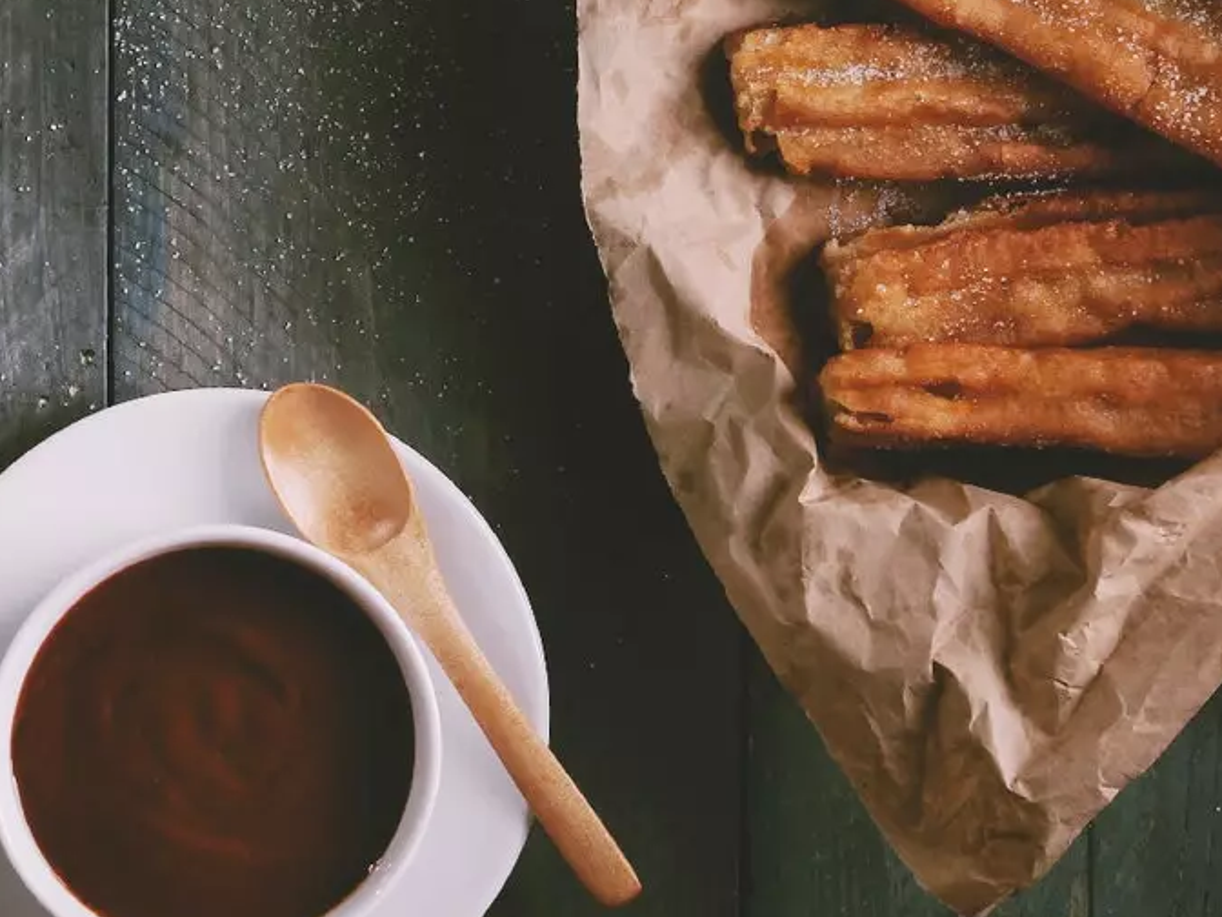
[request] Camera distance of the white saucer at (x=108, y=517)?
1) 21.7 inches
2) 10.7 inches
[reply] 1
[request] What depth does the camera see the hot chocolate in cup at (x=191, y=746) at?
1) 5.7 inches
2) 20.5 inches
3) 10.8 inches
4) 38.8 inches
[reply] 2
[request] need distance the white saucer at (x=108, y=517) to the wooden spoon at (x=404, y=566)
1) 4.1 inches
2) 6.3 inches
3) 2.6 inches
4) 9.6 inches
[reply] 3
[request] In three-dimensional space, how far apart are the surface at (x=508, y=324) and the hot chocolate in cup at (x=191, y=746)?
1) 1.3 inches
2) 3.3 inches
3) 5.2 inches
4) 2.1 inches
[reply] 3
[request] What's the camera's distance to the surface at (x=526, y=19)?
1) 42.6 inches
2) 23.4 inches
[reply] 2
[request] Could you estimate how far the wooden spoon at (x=404, y=566) is from the camera?
1) 11.5 inches
2) 40.0 inches
3) 21.4 inches
[reply] 3
